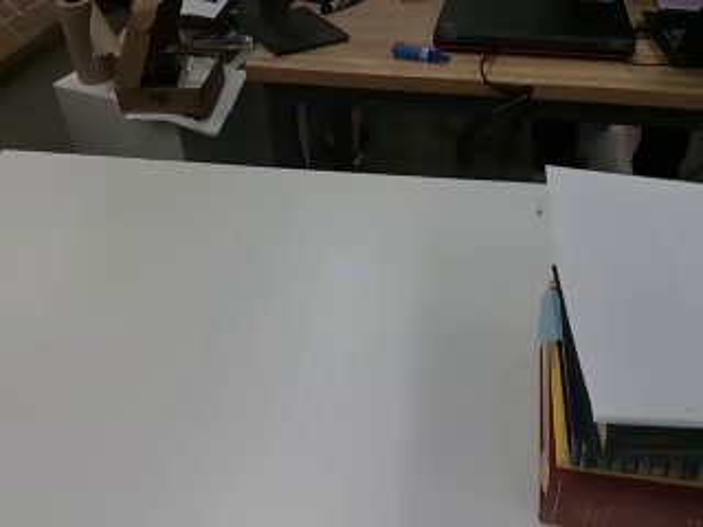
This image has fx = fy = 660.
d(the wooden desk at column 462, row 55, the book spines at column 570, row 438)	0.99 m.
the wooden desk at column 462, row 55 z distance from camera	1.26 m.
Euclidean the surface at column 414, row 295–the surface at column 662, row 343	0.26 m.
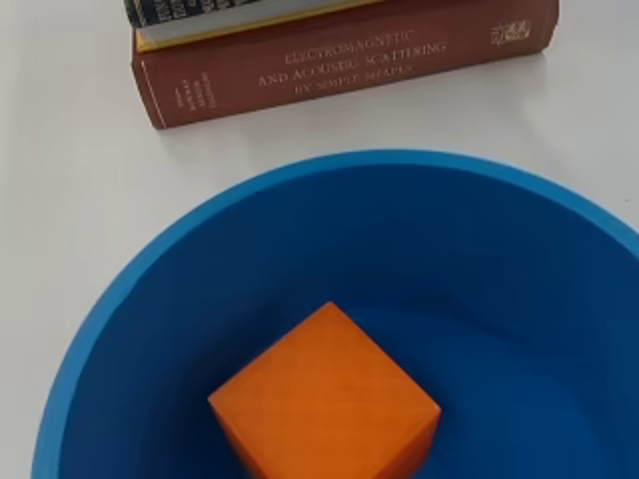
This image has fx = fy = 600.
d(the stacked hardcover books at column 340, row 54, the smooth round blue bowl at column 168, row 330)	0.21 m.
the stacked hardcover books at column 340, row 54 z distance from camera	0.35 m.
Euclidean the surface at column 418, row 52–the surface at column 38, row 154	0.23 m.
